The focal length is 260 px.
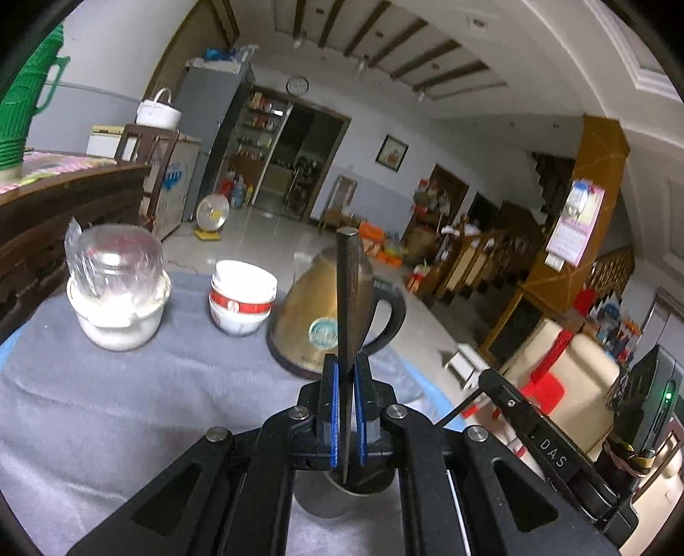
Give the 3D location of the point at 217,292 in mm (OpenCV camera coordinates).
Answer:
(-199, -1, 390)

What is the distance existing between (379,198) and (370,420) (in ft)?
15.887

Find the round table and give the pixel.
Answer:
(107, 411)

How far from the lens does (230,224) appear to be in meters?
2.892

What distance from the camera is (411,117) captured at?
3851 mm

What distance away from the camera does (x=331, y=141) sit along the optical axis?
4.097 m

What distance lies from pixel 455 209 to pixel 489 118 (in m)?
2.193

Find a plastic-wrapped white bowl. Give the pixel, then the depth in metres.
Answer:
(115,295), 0.239 metres

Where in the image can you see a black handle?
[397,314]

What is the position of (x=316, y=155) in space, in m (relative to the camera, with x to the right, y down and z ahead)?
(-0.449, -2.470, 4.228)

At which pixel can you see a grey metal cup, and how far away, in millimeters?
(342, 501), 196 millimeters

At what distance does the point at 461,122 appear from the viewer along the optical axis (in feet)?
11.769

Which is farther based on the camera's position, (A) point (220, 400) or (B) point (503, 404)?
(A) point (220, 400)

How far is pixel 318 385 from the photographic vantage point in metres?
0.098

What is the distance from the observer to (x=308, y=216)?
446.7cm

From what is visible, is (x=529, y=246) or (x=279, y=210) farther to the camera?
(x=279, y=210)

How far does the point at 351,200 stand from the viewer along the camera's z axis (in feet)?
14.565

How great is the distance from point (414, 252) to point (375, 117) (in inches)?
100.98

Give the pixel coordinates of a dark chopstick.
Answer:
[349, 300]

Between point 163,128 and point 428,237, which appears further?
point 428,237

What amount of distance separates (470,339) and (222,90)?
3520 mm

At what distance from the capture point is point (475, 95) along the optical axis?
232.5cm
